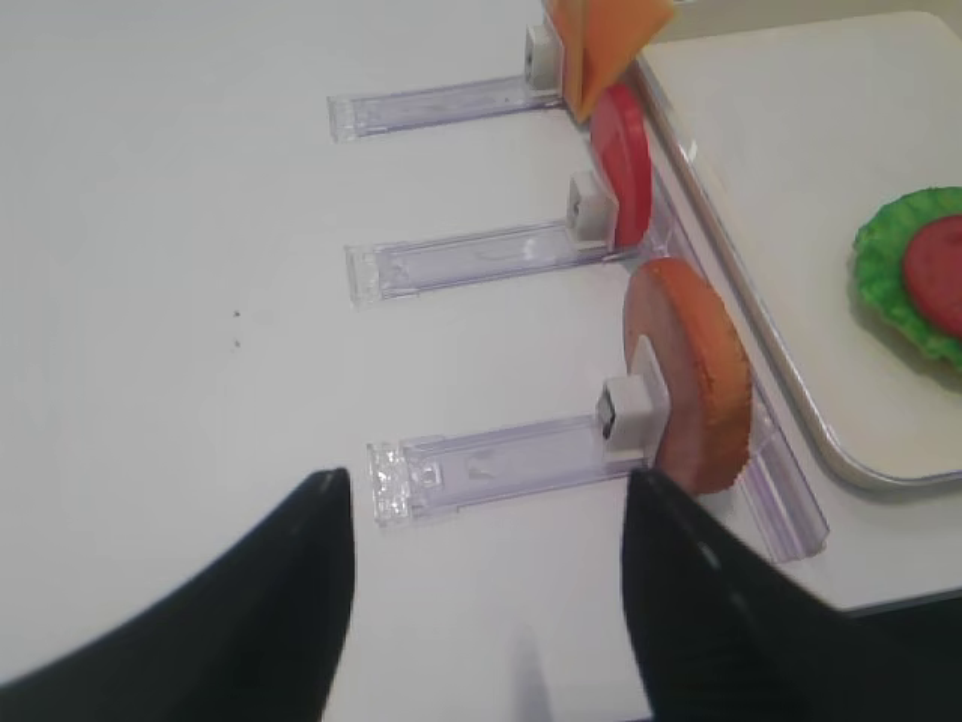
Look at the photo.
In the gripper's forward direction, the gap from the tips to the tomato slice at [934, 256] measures 25 centimetres.
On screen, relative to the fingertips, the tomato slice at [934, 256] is higher.
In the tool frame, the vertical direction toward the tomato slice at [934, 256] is down.
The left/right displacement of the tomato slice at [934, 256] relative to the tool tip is 22 centimetres to the right.
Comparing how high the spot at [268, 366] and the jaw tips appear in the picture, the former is higher.
